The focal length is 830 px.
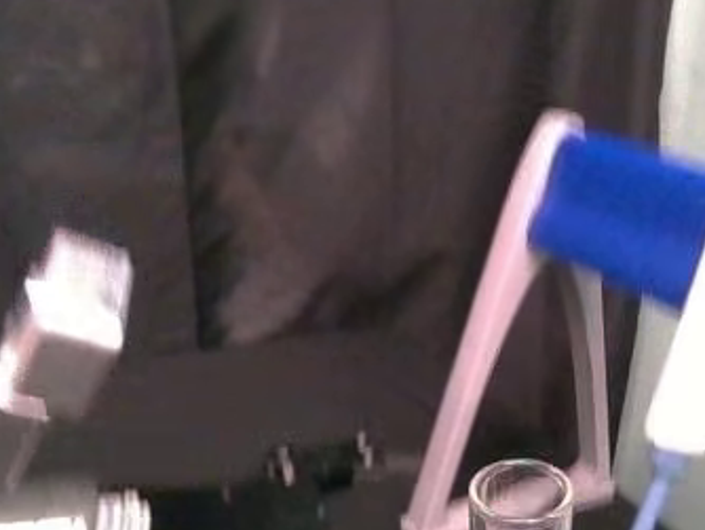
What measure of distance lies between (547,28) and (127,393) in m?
0.512

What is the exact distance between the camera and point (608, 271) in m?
0.422

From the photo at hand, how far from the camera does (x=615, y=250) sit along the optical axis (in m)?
0.419

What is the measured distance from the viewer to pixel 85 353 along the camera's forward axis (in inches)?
10.21

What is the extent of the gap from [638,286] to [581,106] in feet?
1.481

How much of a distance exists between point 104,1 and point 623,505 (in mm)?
547

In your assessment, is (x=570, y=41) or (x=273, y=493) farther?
(x=570, y=41)

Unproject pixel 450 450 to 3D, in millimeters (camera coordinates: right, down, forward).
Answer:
(61, 116, 510)

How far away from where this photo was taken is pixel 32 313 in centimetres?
25.7

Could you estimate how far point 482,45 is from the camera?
80.3cm

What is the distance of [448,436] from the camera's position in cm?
50.9

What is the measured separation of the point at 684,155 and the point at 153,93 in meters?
0.534

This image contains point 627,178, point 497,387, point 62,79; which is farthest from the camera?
point 497,387

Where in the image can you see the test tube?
(520, 507)

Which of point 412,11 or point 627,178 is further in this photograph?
point 412,11

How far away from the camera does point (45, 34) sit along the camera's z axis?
2.196 ft

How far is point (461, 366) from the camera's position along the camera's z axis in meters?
0.507

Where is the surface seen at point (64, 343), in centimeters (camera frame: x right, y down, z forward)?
(-8.5, 2.4, 25.6)
